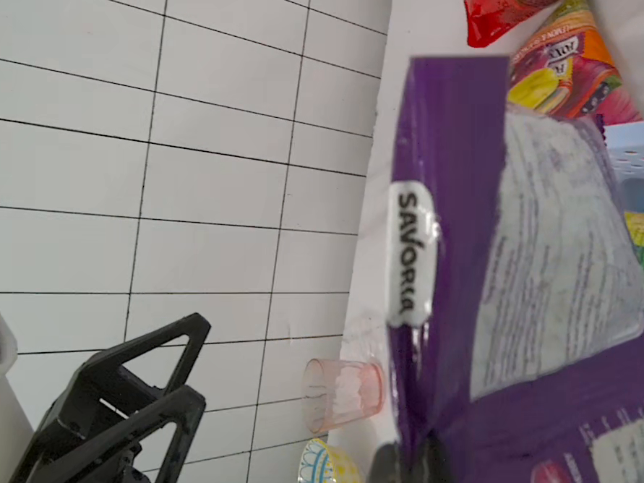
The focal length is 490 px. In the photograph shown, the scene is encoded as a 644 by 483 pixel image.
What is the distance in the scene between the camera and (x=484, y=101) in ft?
0.264

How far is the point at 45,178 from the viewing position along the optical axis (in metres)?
0.570

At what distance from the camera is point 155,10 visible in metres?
0.581

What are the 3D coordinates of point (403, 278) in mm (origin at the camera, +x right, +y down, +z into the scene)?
(14, 6, 81)

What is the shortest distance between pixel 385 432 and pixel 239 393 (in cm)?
21.2

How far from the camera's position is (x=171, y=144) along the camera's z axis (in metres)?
0.610

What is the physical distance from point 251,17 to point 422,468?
628 mm

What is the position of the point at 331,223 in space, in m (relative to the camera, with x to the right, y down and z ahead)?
(0.018, -0.026, 0.700)

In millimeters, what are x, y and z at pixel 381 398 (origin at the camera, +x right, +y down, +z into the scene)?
(74, 166, 575)

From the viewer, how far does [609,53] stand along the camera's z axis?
1.045ft

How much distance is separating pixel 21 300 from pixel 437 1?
542mm

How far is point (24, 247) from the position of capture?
0.573 m

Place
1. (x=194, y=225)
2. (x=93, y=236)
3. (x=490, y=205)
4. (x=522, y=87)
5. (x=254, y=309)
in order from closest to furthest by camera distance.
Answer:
(x=490, y=205) → (x=522, y=87) → (x=93, y=236) → (x=194, y=225) → (x=254, y=309)

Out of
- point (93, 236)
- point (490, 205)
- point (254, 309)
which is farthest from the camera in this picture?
point (254, 309)

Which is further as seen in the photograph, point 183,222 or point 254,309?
point 254,309

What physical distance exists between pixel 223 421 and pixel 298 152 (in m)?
0.340

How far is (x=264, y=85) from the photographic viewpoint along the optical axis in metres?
0.639

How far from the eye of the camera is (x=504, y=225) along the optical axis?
8.4 centimetres

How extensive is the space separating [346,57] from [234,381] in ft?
1.421

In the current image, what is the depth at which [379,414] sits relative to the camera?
1.914 feet

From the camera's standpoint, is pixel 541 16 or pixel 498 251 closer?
pixel 498 251

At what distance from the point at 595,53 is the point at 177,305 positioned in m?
0.528

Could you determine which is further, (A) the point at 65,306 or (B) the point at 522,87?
(A) the point at 65,306
